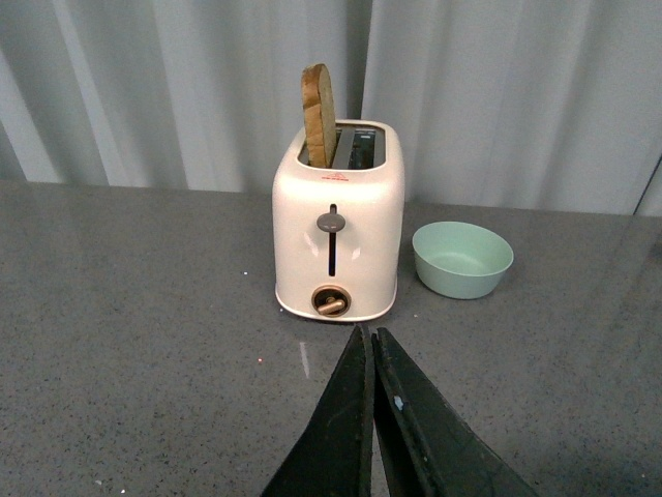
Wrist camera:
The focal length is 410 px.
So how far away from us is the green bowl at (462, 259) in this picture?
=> 21.6 in
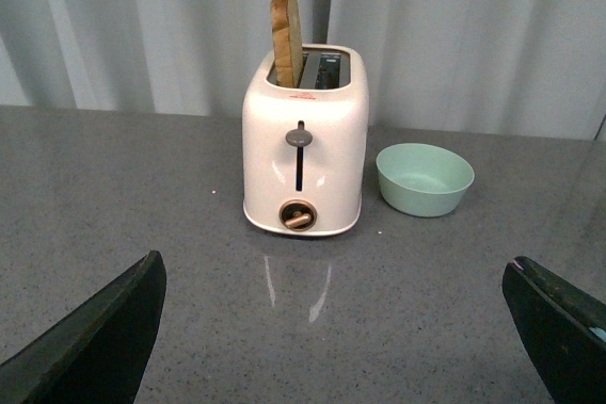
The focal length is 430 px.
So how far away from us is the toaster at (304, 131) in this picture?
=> 15.2 in
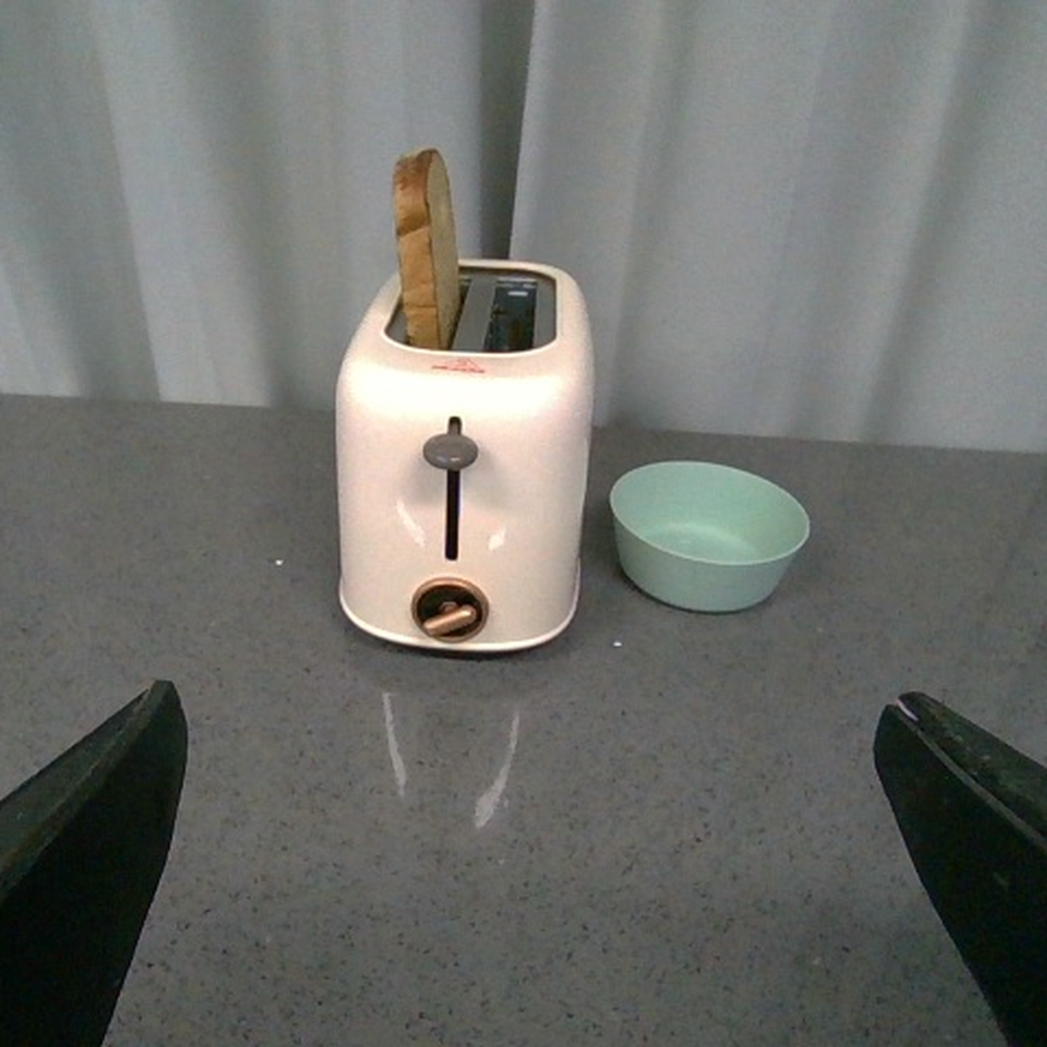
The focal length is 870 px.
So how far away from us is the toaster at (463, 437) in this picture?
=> 15.3 in
